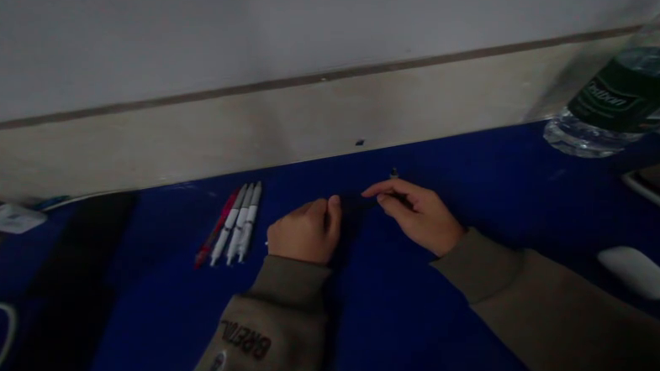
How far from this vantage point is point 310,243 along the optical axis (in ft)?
1.020

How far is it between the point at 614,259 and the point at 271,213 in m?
0.402

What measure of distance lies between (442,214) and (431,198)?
25 mm

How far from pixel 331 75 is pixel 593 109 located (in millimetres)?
347

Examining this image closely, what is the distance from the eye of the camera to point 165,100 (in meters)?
0.302

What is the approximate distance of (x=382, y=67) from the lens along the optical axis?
0.986 feet

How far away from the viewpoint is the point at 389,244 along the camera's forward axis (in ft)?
1.234

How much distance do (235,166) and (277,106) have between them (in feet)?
0.574

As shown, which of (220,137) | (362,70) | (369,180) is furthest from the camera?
(369,180)

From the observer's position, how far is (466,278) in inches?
11.43

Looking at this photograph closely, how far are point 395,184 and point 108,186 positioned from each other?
0.450m

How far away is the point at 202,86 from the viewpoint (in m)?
0.290

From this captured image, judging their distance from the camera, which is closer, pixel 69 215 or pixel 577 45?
pixel 577 45

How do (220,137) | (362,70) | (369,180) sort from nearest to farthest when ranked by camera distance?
(362,70) → (220,137) → (369,180)

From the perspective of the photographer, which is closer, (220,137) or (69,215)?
(220,137)

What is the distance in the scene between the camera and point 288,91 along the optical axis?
0.312 m

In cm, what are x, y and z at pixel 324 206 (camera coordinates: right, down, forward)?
(-0.6, 3.2, 33.9)

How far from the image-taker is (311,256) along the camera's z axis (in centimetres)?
31.4

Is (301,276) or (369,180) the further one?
(369,180)

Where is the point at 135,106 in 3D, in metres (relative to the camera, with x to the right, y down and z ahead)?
(-0.225, -0.121, 0.308)

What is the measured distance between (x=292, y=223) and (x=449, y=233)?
0.553ft

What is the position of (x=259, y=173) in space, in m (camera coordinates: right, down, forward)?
(-0.117, -0.028, 0.464)

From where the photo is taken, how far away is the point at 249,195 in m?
0.424
